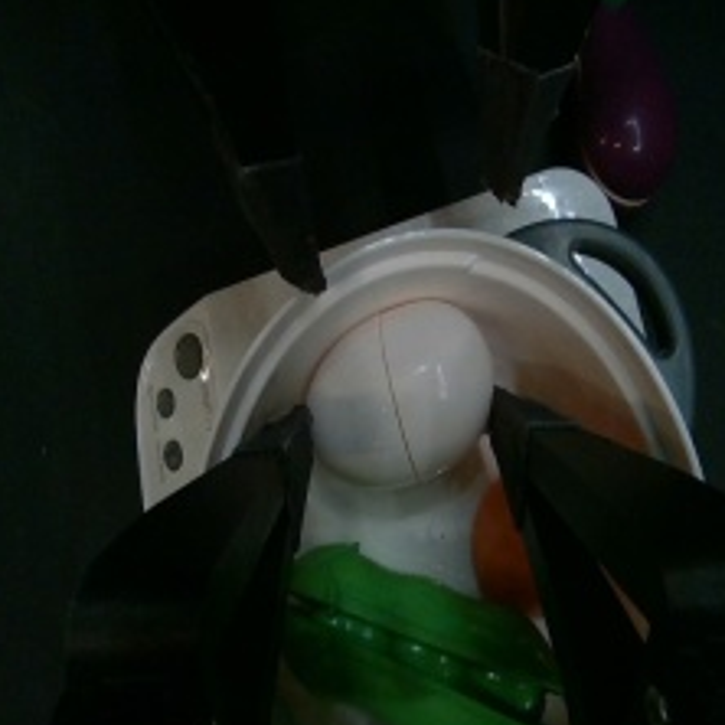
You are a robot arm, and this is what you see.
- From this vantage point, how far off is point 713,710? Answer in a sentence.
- From the viewpoint of this photo, point 713,710 is 6.5 centimeters away.
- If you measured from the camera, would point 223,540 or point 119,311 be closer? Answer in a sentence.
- For point 223,540 versus point 119,311, closer to the camera is point 223,540.
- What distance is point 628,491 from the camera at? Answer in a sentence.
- From where the picture was taken, point 628,491 is about 8.5 centimeters away.
